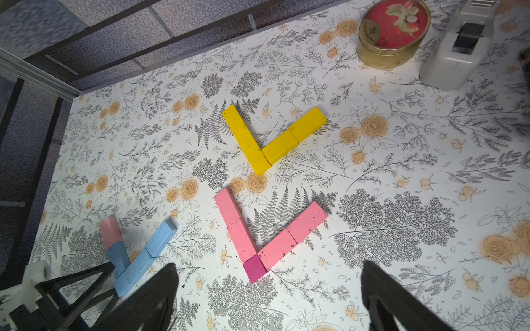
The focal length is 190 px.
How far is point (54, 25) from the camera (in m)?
0.444
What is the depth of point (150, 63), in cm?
55.2
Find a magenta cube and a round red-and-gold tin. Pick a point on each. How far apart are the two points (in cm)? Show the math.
Magenta cube: at (255, 269), depth ≈ 29.1 cm
Round red-and-gold tin: at (393, 31), depth ≈ 29.7 cm
Difference across the image ≈ 41.5 cm
Depth difference = 29.7 − 29.1 = 0.6 cm
Distance = √(difference across the image² + depth difference²) = √(41.5² + 0.6²) = 41.5 cm
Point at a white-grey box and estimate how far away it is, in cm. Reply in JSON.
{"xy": [455, 48], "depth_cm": 25.9}
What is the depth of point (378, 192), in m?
0.282
